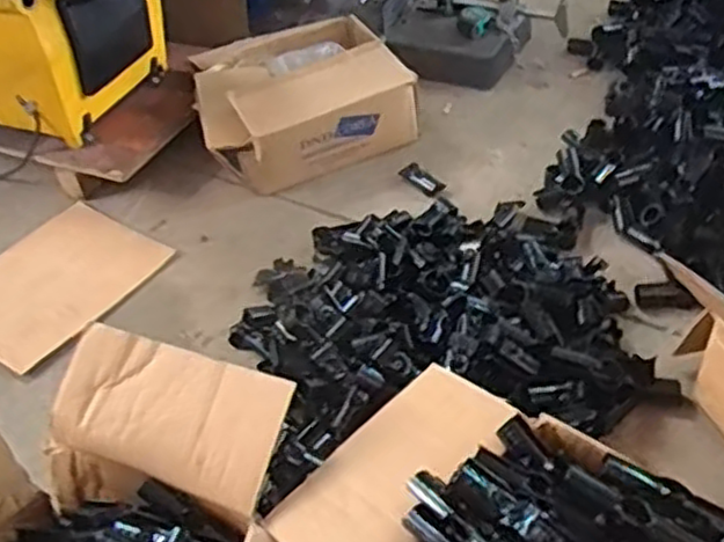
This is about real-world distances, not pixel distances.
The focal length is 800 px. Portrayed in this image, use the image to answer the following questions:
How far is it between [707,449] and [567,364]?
18.6 cm

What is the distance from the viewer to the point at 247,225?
4.359 feet

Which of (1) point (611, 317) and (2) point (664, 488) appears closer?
(2) point (664, 488)

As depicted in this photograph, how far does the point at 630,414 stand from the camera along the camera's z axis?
100.3 centimetres

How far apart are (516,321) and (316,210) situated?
0.435m

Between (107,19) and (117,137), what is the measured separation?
0.216m

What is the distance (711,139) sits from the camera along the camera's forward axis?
1.161 metres

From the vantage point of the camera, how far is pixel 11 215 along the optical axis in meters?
1.392

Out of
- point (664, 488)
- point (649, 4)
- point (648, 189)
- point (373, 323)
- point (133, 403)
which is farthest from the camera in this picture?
point (649, 4)

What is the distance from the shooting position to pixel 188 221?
136.0 centimetres

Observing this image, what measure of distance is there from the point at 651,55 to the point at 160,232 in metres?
0.985

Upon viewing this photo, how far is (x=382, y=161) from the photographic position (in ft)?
4.606

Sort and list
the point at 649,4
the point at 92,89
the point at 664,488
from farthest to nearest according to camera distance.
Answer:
the point at 649,4, the point at 92,89, the point at 664,488

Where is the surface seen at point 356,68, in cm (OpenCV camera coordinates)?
(-1.0, -36.0, 140.0)

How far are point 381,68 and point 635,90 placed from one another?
1.592 feet

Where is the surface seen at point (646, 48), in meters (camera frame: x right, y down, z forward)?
(0.557, -0.437, 1.548)

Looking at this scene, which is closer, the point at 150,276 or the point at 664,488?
the point at 664,488

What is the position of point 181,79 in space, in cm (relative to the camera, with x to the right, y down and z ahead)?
(-35.0, -37.1, 151.7)

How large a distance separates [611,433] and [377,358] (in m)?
0.291

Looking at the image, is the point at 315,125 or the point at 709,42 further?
the point at 709,42

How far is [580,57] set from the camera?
5.303 ft

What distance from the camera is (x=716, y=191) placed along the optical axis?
1.149m

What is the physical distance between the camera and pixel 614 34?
5.407 feet
